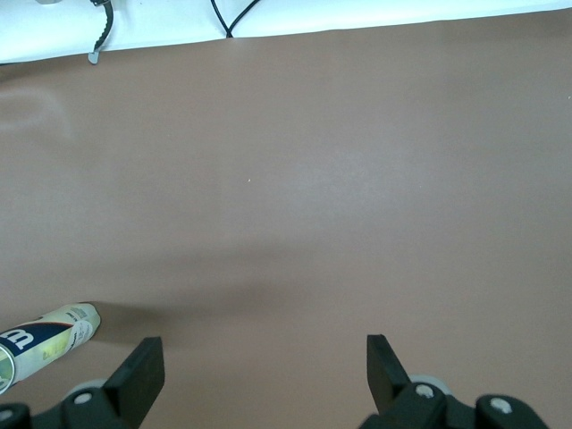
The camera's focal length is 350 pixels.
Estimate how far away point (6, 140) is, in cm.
65.0
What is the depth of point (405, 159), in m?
0.629
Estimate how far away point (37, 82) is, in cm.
64.7
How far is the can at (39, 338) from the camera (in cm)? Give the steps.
Physical size ≈ 6.8 cm
Edges: (29, 322), (53, 360)
Size in the image = sqrt((53 - 29)^2 + (360 - 322)^2) = 45 px
Depth = focal length * physical size / size in the image = 350 * 6.8 / 45 = 52.9 cm
